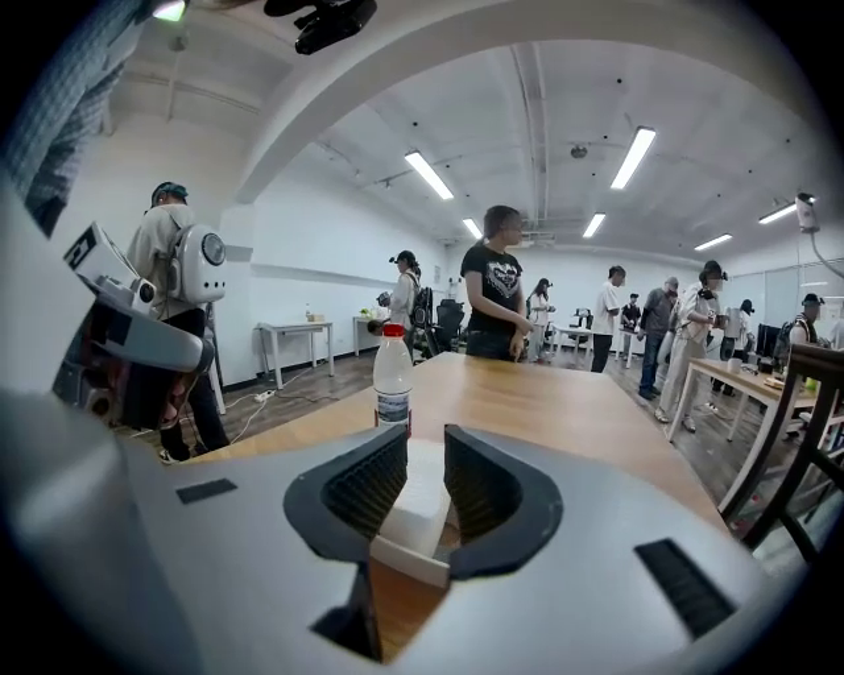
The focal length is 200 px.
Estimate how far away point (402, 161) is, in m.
2.459
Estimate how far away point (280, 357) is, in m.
2.352
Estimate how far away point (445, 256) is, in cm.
548.6
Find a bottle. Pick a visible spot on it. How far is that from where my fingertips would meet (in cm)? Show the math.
Where the fingertips would meet: pixel (409, 427), depth ≈ 10.7 cm
Bottle: pixel (393, 367), depth ≈ 29.4 cm
Forward = object depth − fingertip depth = 29.4 − 10.7 = 18.7 cm
Right of the fingertips ≈ -3.6 cm
Down from the fingertips ≈ -0.2 cm
Distance = √(forward² + right² + down²) = √(18.7² + (-3.6)² + (-0.2)²) = 19.0 cm
